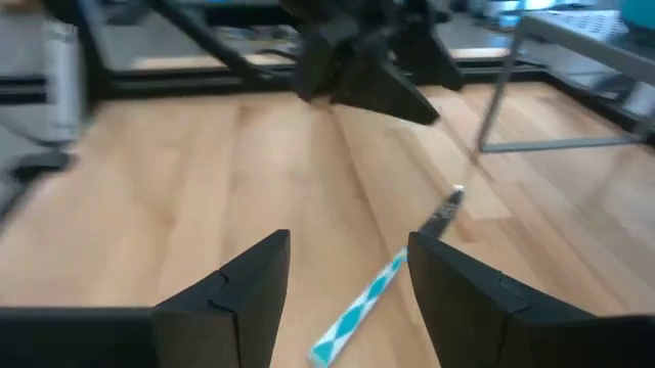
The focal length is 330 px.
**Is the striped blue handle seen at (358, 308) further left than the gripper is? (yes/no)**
No

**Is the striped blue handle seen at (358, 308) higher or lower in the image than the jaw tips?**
Lower

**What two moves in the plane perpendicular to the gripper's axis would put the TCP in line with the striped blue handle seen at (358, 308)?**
Right by 0.5 in; down by 4.5 in

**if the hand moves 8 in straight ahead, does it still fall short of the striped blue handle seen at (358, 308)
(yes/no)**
No

